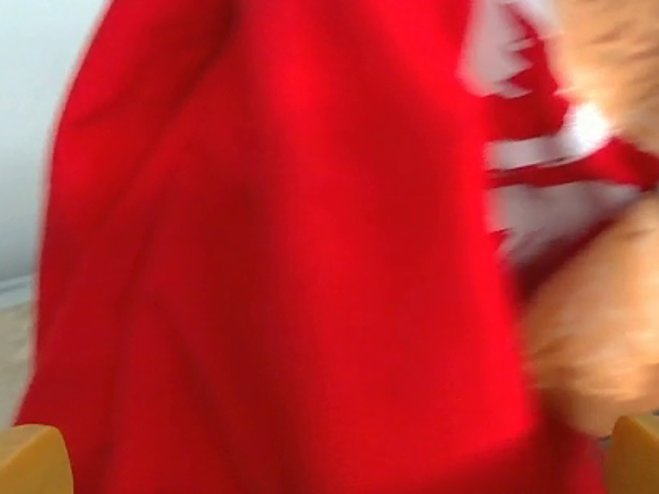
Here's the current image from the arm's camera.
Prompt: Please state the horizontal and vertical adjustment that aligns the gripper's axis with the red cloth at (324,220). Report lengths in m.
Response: Left 0.001 metres / up 0.033 metres

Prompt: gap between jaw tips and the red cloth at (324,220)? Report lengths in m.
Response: Approximately 0.035 metres

